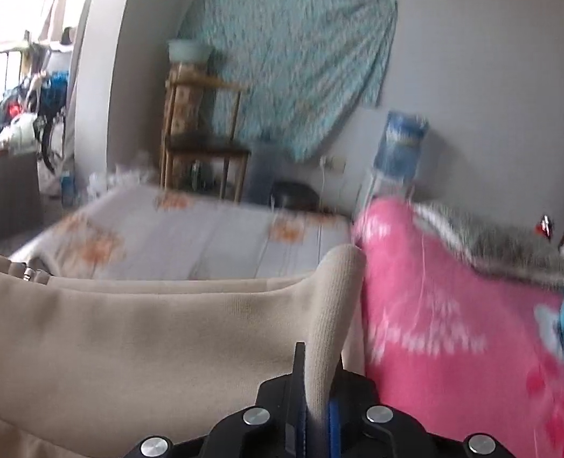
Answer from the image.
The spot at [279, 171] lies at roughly 207.9 cm from the camera.
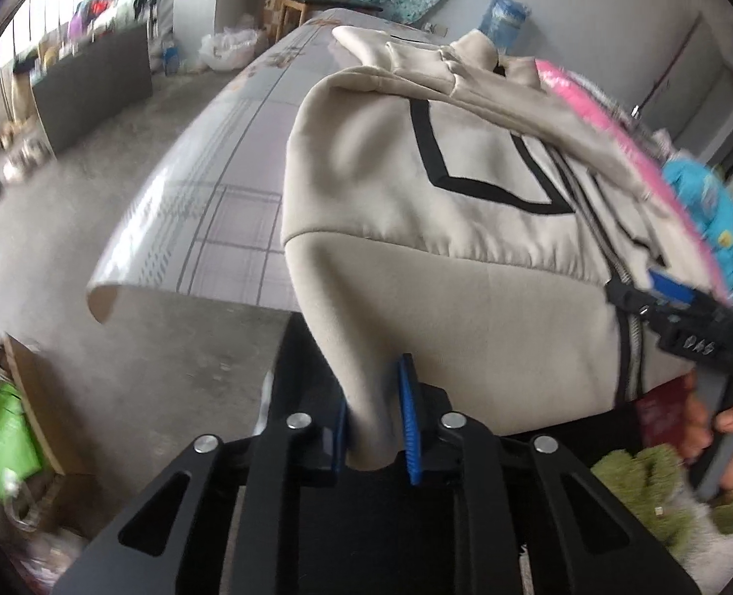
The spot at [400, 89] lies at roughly 21.9 cm from the camera.
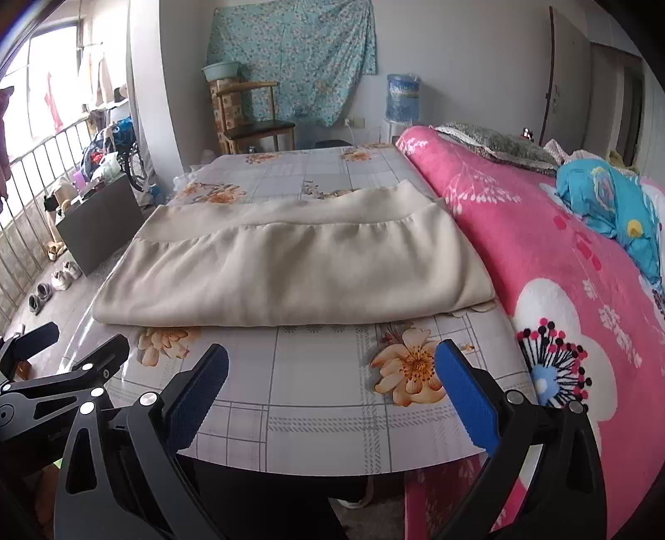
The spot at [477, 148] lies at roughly 59.3 cm from the camera.
